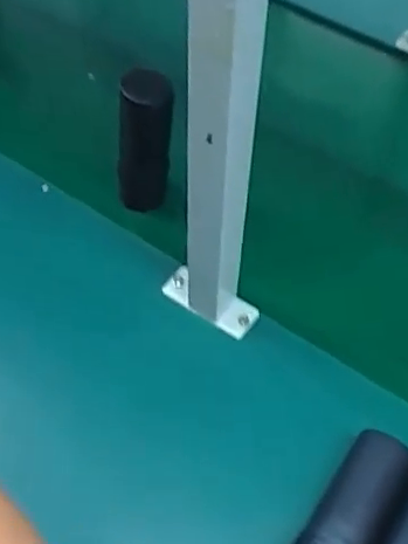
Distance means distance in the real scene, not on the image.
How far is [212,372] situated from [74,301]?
6.55 inches

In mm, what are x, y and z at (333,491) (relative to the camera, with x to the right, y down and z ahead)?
(107, 181, 545)

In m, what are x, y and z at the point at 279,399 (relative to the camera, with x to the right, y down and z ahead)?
(0.078, 0.131, 0.684)

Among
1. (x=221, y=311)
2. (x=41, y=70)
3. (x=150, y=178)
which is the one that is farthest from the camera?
(x=41, y=70)

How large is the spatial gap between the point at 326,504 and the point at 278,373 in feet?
0.57

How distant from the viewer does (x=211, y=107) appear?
1.578ft

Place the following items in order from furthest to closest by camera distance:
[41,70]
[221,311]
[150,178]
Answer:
[41,70]
[150,178]
[221,311]

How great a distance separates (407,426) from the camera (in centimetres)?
64.4

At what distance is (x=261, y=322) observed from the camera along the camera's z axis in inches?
27.59

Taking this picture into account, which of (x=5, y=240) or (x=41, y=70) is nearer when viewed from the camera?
(x=5, y=240)

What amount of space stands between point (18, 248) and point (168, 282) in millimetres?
177

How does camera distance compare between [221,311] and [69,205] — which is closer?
[221,311]

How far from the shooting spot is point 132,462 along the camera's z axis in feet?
2.17

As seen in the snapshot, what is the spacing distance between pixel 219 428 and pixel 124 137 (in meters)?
0.32

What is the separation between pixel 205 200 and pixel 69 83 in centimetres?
45.5

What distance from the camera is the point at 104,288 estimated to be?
0.72 m

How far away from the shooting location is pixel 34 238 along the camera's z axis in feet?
2.45

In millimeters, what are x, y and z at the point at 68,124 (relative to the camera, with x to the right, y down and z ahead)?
(-182, -198, 907)

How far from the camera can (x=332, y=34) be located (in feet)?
3.30

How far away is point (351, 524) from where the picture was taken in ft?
1.72

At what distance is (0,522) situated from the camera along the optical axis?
395mm

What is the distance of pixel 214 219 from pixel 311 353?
0.670 ft

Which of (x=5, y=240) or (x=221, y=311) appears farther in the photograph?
(x=5, y=240)
